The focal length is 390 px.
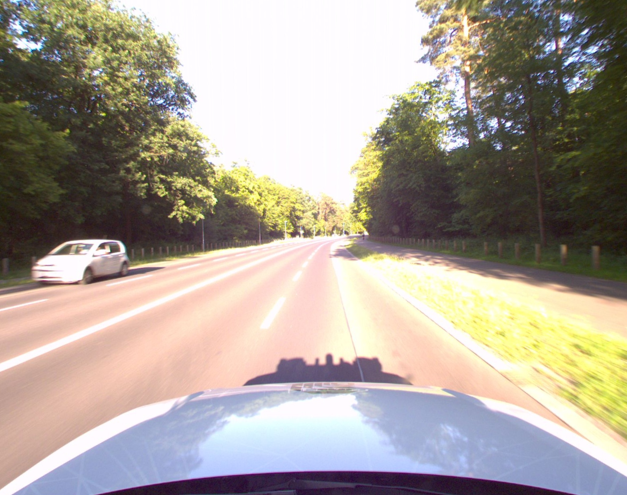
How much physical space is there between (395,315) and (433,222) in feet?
91.4

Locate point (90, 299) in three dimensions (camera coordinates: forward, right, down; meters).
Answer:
(9.56, -5.41, 1.25)

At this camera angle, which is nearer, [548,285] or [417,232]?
[548,285]

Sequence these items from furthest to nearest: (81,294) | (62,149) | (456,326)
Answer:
1. (62,149)
2. (81,294)
3. (456,326)

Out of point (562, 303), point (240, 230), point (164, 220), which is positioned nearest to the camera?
point (562, 303)

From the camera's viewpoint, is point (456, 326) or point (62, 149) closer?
point (456, 326)

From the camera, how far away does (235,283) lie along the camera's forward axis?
40.6 ft

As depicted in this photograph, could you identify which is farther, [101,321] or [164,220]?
[164,220]

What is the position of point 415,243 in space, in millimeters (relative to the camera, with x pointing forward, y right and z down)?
(35901, 9409, -380)

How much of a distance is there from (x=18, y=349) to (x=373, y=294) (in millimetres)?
7053

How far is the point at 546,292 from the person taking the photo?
29.4 feet

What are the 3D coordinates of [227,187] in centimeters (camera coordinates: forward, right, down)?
(7085, -1557, -1078)

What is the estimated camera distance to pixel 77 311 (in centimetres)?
813

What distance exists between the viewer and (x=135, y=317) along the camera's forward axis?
740cm

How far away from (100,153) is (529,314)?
28147mm

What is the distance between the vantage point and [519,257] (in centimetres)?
1633

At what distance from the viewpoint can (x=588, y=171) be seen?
14521 millimetres

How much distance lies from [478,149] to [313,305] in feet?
54.8

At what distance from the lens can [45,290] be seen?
1160cm

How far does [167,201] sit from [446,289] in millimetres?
29642

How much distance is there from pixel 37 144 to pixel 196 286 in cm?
1213

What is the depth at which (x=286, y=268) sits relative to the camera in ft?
58.3

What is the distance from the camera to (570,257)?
1426cm
